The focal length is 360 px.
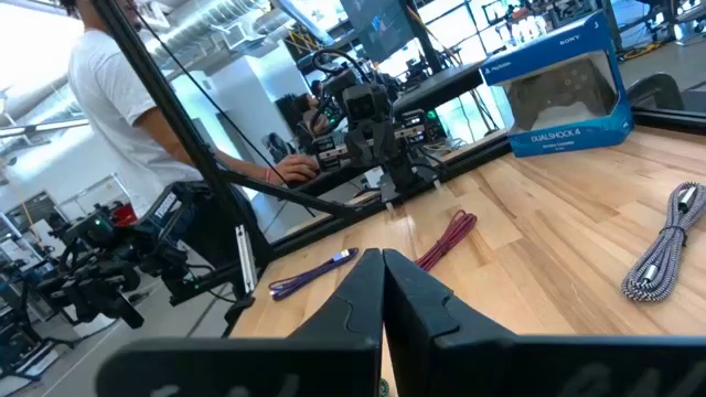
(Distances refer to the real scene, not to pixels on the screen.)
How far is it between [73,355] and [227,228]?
461.5 cm

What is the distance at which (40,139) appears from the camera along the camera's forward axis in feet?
12.688

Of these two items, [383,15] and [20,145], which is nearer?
[383,15]

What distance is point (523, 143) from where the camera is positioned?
64.8cm

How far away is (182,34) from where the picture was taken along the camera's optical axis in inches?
138.89

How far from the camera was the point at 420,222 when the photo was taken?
0.626 m

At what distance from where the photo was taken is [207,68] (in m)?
4.499

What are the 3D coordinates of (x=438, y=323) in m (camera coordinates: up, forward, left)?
(-0.022, 0.063, -0.016)

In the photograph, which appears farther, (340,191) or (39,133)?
(39,133)

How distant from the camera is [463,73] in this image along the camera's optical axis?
1091 millimetres

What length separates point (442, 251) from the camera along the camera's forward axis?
0.492 metres

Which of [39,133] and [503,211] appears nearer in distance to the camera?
[503,211]

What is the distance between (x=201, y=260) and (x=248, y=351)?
97.6 cm

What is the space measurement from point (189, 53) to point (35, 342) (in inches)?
143.45

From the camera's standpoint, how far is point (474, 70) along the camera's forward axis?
1.082 m

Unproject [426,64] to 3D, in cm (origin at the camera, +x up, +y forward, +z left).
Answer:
(48.5, 126.8, -27.3)

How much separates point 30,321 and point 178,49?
129.16 inches

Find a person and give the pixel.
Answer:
(116, 83)
